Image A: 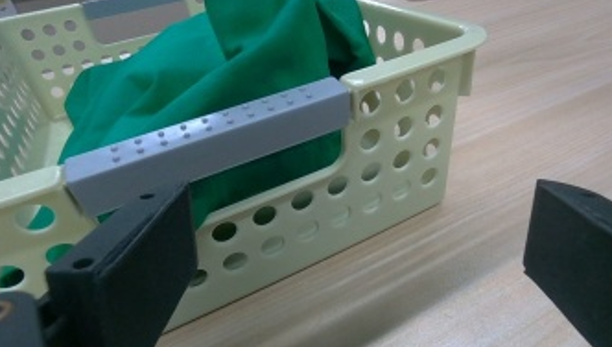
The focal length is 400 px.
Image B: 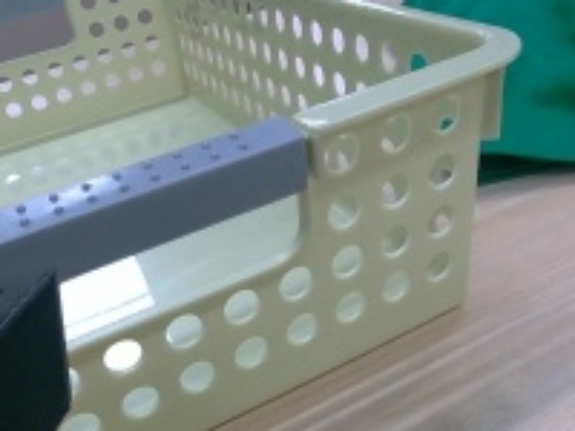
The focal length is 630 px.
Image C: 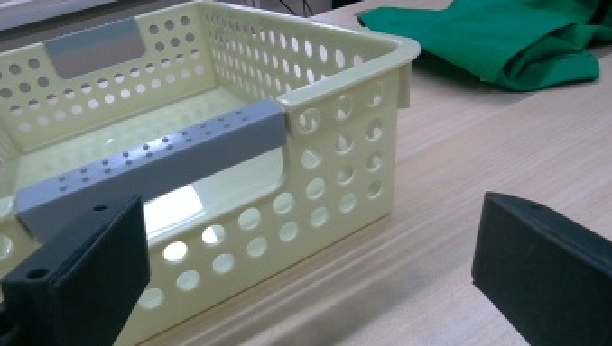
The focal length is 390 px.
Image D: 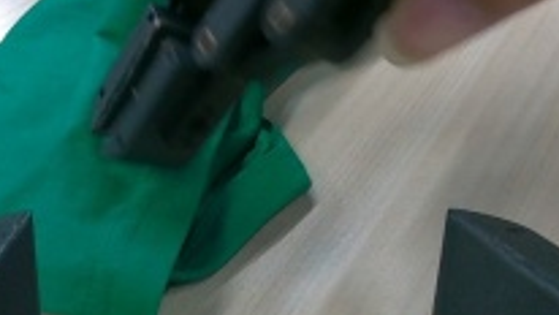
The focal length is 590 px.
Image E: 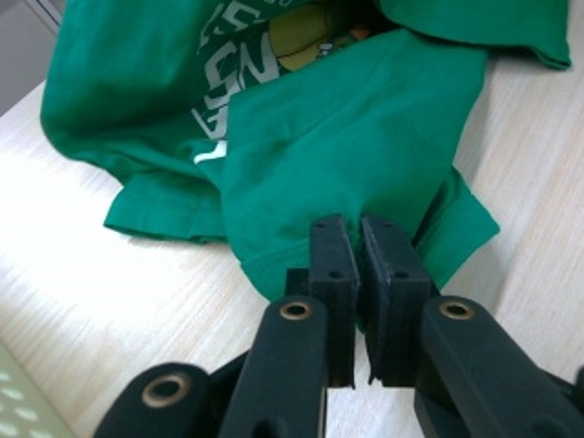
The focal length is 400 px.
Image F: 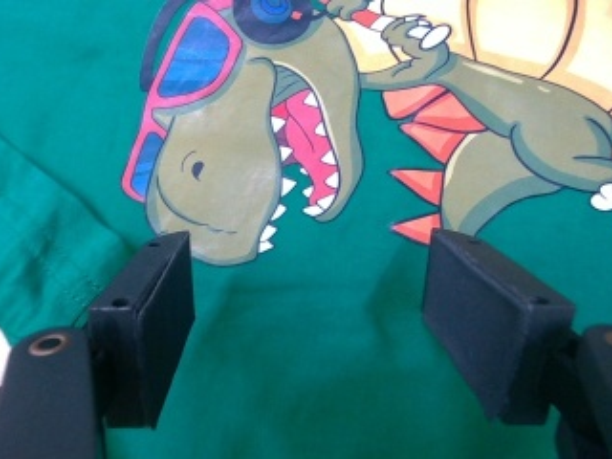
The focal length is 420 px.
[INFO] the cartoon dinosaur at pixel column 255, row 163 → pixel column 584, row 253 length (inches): 4
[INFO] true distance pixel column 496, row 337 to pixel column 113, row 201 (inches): 4
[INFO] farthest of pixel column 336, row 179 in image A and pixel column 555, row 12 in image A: pixel column 555, row 12 in image A
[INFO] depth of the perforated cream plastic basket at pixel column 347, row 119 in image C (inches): 6
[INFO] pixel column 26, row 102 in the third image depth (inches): 12
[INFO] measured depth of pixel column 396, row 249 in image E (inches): 4
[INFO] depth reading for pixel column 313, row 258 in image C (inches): 7
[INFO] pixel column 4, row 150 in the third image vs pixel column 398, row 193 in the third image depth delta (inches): 3
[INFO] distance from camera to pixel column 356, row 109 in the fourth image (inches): 10
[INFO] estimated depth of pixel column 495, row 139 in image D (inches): 9
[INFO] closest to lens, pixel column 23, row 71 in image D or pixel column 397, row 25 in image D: pixel column 397, row 25 in image D
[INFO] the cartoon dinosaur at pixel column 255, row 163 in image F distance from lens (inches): 5
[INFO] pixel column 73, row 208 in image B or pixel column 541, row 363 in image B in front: pixel column 73, row 208 in image B
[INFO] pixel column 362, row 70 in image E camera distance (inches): 9
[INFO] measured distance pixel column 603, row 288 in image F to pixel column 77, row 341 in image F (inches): 5
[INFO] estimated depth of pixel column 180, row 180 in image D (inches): 7
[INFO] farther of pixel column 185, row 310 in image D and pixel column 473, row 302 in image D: pixel column 185, row 310 in image D
